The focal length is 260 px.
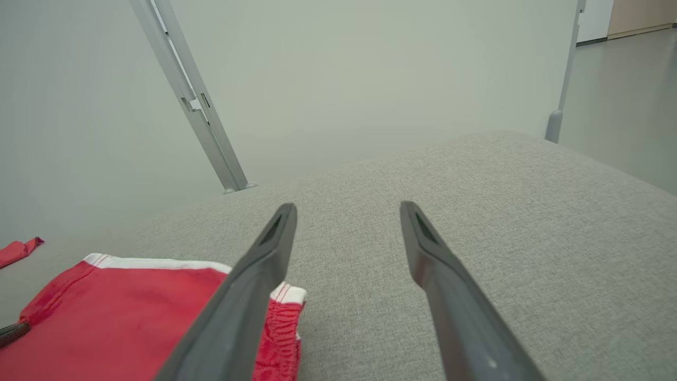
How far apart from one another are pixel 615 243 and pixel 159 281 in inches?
16.28

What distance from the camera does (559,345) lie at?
156 mm

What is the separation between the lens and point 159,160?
2.287 feet

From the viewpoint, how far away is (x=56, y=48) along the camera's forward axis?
545mm

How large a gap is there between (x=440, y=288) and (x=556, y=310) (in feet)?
0.548

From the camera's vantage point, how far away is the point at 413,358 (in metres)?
0.168

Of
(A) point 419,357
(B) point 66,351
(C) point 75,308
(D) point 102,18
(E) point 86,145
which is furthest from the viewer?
(E) point 86,145

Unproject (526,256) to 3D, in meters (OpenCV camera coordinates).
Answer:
(0.156, 0.055, 0.213)

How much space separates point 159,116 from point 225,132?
16.1 cm

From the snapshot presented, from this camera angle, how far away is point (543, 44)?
2.128 feet

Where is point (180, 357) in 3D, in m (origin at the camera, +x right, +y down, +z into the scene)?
(-0.033, 0.034, 0.052)

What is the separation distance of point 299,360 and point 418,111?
0.663 m

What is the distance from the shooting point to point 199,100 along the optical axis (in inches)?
25.03

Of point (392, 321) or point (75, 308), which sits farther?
point (75, 308)

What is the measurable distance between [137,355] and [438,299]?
24.2cm

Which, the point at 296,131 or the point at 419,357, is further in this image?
the point at 296,131

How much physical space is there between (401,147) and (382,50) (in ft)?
0.846

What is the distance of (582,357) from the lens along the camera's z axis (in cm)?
14.8

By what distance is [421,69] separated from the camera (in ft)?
2.129

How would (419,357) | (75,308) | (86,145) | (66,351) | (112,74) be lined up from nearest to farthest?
(419,357), (66,351), (75,308), (112,74), (86,145)

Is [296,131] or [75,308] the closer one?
[75,308]

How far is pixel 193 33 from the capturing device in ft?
1.858

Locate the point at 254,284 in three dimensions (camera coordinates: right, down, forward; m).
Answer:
(-0.023, 0.026, 0.071)
